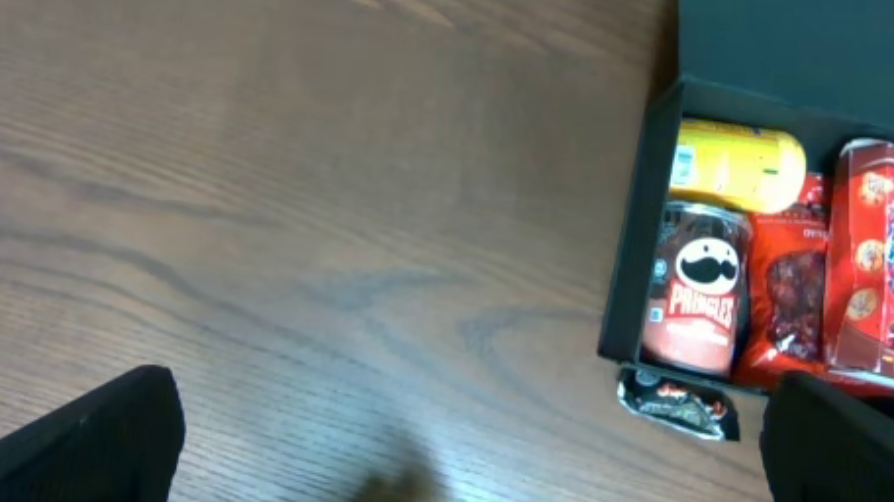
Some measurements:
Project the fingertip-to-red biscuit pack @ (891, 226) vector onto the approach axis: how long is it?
Approximately 25.7 cm

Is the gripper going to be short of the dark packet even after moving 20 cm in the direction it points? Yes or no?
Yes

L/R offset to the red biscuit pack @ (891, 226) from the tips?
25.5 cm to the right

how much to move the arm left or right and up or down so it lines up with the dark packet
14.9 cm to the right; 25.5 cm down

